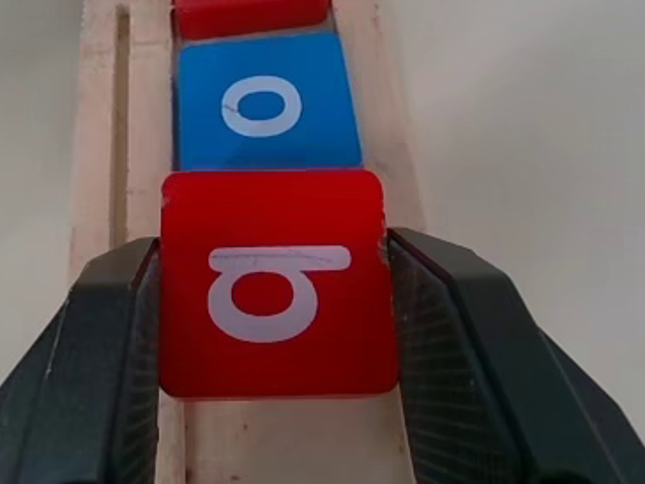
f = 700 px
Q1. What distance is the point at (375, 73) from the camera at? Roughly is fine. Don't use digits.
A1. Five inches.

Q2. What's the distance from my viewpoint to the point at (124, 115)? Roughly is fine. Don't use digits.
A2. Five inches.

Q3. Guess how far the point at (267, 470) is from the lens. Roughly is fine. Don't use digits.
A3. Four inches.

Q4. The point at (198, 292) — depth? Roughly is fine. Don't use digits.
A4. Four inches.

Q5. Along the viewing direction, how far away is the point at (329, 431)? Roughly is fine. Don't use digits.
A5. Four inches.

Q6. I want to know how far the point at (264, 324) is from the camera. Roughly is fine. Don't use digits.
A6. Four inches.

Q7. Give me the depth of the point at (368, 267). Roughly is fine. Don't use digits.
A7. Four inches.

